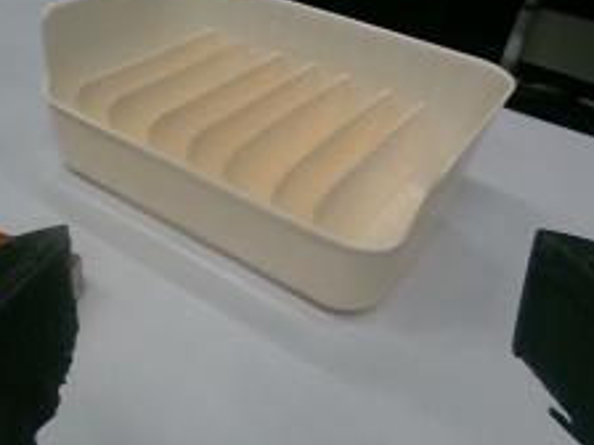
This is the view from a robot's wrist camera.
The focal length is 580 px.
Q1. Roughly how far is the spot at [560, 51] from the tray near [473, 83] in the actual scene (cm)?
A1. It's about 157.6 centimeters.

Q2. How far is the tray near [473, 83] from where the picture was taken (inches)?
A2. It's 12.9 inches away.

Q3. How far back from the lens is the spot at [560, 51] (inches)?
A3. Looks like 67.3 inches.

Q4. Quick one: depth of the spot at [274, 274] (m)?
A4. The camera is 0.286 meters from the spot at [274, 274].

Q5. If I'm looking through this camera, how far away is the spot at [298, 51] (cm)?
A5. I'd say 36.7 centimeters.

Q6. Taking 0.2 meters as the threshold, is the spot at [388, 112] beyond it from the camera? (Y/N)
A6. Y

